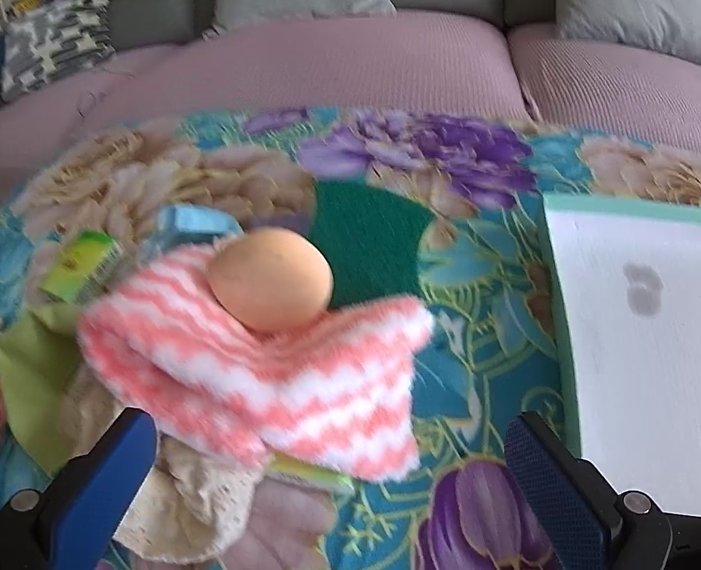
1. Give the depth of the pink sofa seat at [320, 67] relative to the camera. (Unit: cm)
~51.4cm
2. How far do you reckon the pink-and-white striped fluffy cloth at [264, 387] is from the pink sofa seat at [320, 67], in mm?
~505mm
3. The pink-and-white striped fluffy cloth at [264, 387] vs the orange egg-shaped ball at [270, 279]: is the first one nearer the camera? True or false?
true
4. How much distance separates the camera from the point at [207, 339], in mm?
~144mm
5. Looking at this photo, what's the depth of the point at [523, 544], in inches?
~5.7in
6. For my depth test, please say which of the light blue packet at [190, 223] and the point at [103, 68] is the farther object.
the point at [103, 68]
